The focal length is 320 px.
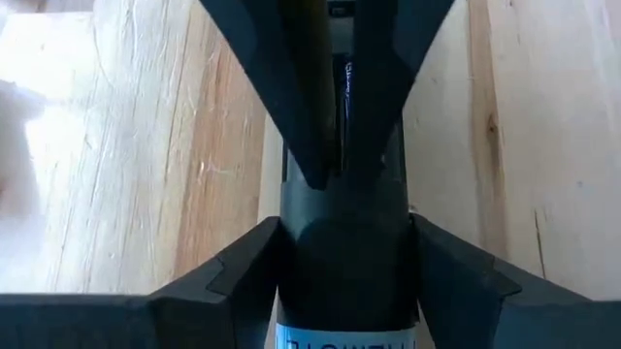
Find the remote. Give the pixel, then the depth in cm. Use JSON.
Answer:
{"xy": [344, 281], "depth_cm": 8.5}

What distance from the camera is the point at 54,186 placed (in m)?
0.13

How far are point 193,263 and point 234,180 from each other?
1.34 inches

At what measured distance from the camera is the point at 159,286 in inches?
4.52

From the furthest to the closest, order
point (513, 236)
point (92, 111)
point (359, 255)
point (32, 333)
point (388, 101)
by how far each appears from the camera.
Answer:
point (92, 111) → point (513, 236) → point (359, 255) → point (388, 101) → point (32, 333)

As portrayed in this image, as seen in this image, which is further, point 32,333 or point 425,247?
point 425,247

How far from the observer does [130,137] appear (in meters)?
0.13

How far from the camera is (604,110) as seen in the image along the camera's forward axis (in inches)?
4.59

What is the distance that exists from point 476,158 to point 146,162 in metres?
0.13

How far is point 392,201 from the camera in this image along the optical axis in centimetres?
9.1

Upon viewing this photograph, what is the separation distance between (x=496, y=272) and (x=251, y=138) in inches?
3.71

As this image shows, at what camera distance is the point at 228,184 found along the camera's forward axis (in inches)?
4.80

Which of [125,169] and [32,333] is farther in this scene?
[125,169]

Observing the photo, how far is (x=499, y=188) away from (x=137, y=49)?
16.2 cm

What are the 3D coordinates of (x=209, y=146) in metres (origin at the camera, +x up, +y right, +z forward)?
(0.012, -0.042, 0.127)

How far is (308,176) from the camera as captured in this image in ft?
0.28

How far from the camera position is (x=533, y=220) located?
110 mm

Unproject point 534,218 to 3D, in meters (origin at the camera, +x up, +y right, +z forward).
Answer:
(-0.015, 0.078, 0.110)
